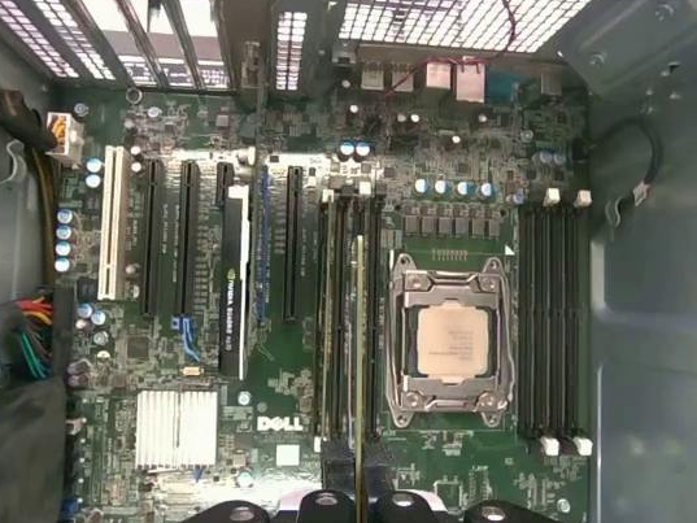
Input: Tell me the distance from the viewpoint to the surface at <7, 388>. (in cm)
Output: Around 21.2cm.
Input: Please give distance of the surface at <557, 357> from the surface at <7, 388>. (in cm)
Output: Around 29.6cm.
Input: Distance between the surface at <515, 125> and the surface at <299, 428> please
(in cm)
Output: Around 23.0cm.
Input: What depth does the camera see the surface at <410, 354> at? (in cm)
Output: Around 30.7cm.
Input: I'd like the distance from the camera to the surface at <444, 470>. (in cm)
Output: Around 30.9cm.
